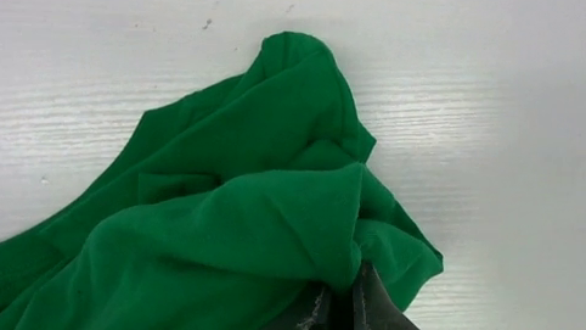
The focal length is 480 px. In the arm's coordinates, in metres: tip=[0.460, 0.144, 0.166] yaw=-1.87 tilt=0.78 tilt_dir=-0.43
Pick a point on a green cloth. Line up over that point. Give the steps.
Green cloth: at (238, 196)
Going straight down, the gripper lands at: (328, 221)
Error right in the picture ≈ -0.032 m
Error up in the picture ≈ 0.024 m
Picture right, in the arm's axes = (cos(yaw), sin(yaw)) = (cos(-1.87), sin(-1.87)) = (-0.295, -0.956)
Picture up, in the arm's axes = (-sin(yaw), cos(yaw)) = (0.956, -0.295)
Move = error right * picture right + error up * picture up = -0.032 * (-0.295, -0.956) + 0.024 * (0.956, -0.295) = (0.032, 0.024) m
Goal = tip + move = (0.460, 0.144) + (0.032, 0.024) = (0.492, 0.168) m
Length of the move = sqrt(0.032^2 + 0.024^2) = 0.040 m
Lined up already (within 0.02 m)? 0.040 >= 0.02, so no
